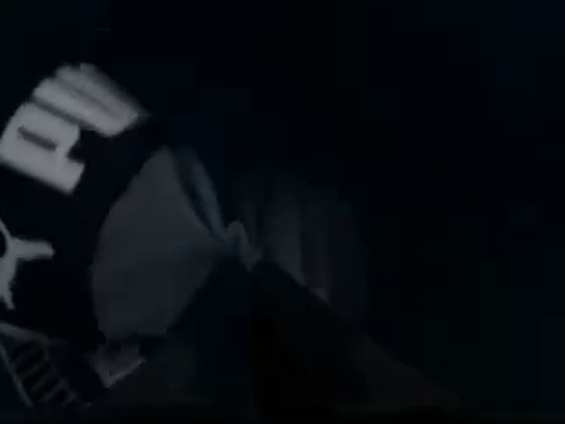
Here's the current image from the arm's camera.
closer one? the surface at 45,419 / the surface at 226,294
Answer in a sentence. For the surface at 45,419 versus the surface at 226,294, closer to the camera is the surface at 45,419.
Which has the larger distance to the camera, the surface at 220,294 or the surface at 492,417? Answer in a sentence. Comparing the surface at 220,294 with the surface at 492,417, the object at greater depth is the surface at 220,294.
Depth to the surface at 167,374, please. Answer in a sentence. In camera coordinates, the surface at 167,374 has a depth of 6.4 centimetres.
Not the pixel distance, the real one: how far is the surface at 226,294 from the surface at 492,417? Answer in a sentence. The vector from the surface at 226,294 to the surface at 492,417 has a length of 5.5 centimetres.
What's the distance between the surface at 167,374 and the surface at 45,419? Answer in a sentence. The estimated distance from the surface at 45,419 to the surface at 167,374 is 3.0 centimetres.
